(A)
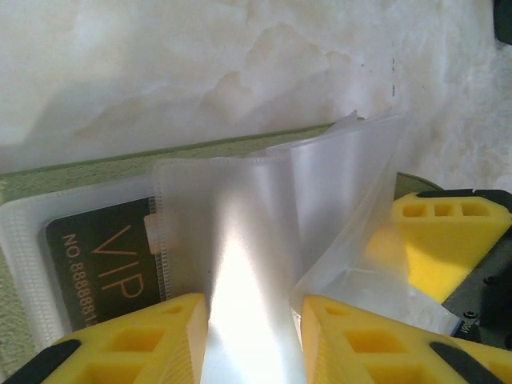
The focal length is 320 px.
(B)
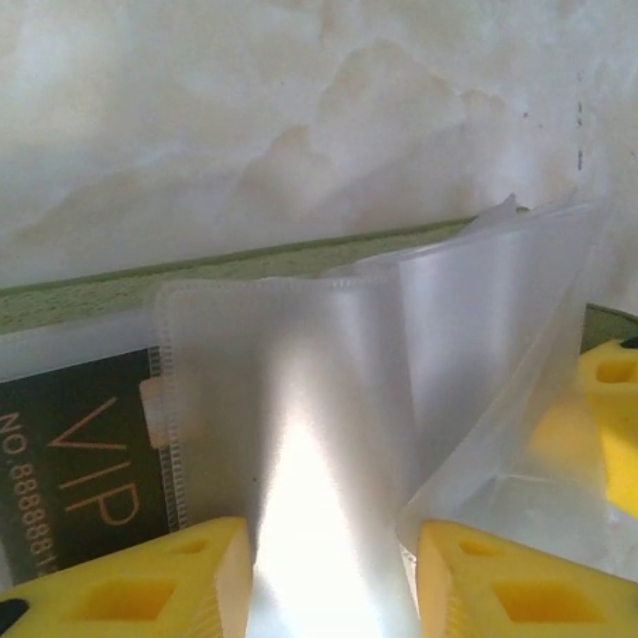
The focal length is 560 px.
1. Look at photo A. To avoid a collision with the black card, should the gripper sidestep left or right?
Right.
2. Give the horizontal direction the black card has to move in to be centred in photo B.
Right.
